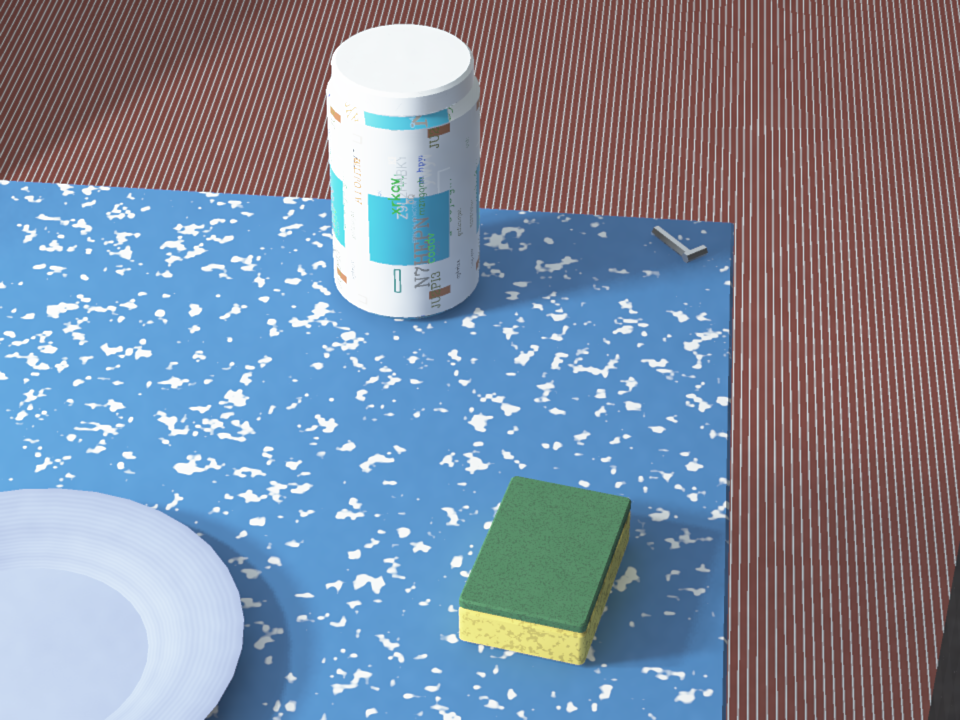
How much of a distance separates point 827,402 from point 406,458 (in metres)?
1.440

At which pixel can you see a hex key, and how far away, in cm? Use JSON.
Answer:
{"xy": [679, 246], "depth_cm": 135.2}

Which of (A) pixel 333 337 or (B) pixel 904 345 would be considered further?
(B) pixel 904 345

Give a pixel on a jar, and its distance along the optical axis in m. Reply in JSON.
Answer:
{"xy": [404, 170], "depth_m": 1.234}

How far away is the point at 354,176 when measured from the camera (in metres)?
1.247

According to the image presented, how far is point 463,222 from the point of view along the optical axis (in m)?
1.274

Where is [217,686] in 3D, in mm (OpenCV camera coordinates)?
(-121, 151, 1051)

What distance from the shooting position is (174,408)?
1.238 meters

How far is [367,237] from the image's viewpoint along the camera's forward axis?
4.157 ft

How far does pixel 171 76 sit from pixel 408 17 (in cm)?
36.4

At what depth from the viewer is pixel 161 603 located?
3.628ft

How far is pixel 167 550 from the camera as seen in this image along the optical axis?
1.128 meters

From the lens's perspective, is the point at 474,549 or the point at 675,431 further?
the point at 675,431

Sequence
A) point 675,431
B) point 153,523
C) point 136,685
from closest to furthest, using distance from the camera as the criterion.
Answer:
point 136,685, point 153,523, point 675,431

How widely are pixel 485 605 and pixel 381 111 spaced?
29.0cm

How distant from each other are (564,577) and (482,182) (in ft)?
6.143

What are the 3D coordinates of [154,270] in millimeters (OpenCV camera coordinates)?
(-191, -53, 1340)

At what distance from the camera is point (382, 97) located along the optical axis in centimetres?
121.1

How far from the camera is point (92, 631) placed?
3.596 ft
